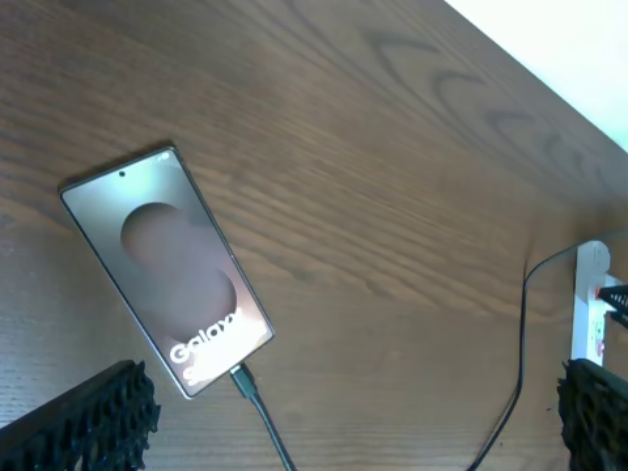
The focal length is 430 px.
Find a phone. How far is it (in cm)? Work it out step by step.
Pixel: (136, 207)
Opposite edges: (114, 168), (235, 365)
Size in the image = sqrt((235 - 114)**2 + (365 - 168)**2) = 231 px
True size ~ 16.1 cm
Distance from the camera = focal length * true size / size in the image = 430 * 16.1 / 231 = 30.0 cm
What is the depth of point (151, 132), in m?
0.297
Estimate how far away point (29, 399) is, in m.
0.249
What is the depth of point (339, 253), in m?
0.391
